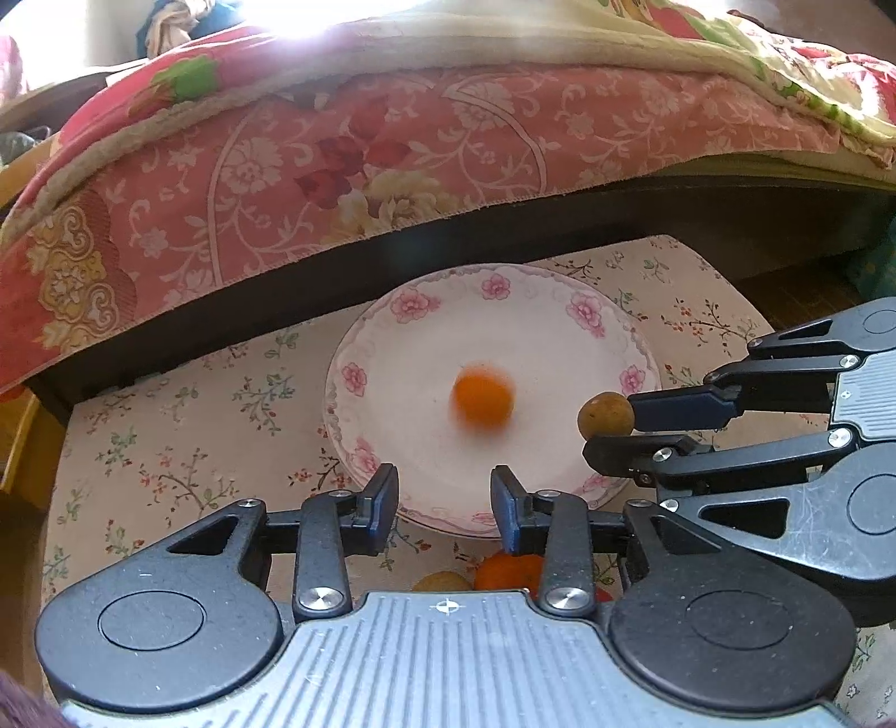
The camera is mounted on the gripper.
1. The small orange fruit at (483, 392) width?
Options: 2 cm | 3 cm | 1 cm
3 cm
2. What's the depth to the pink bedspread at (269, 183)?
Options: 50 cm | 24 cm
24 cm
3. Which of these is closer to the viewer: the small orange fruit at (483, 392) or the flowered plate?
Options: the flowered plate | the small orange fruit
the small orange fruit
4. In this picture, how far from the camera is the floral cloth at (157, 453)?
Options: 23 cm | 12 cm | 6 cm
23 cm
